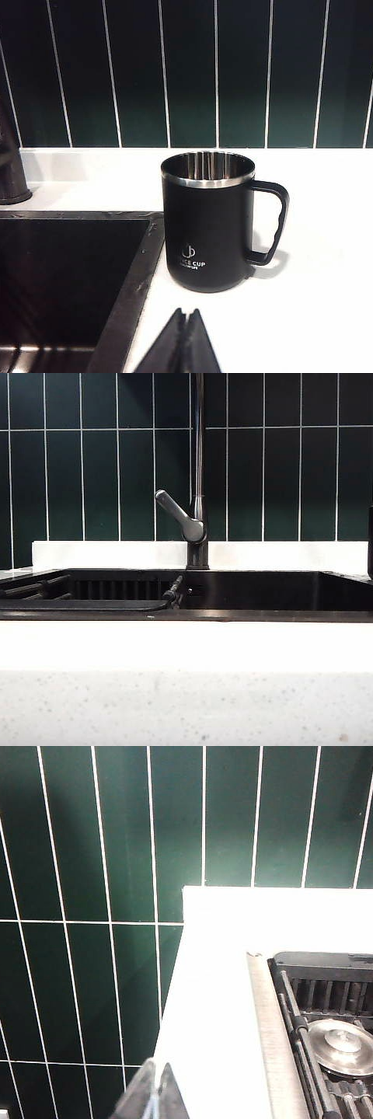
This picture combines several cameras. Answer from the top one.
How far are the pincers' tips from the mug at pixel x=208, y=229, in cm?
19.4 cm
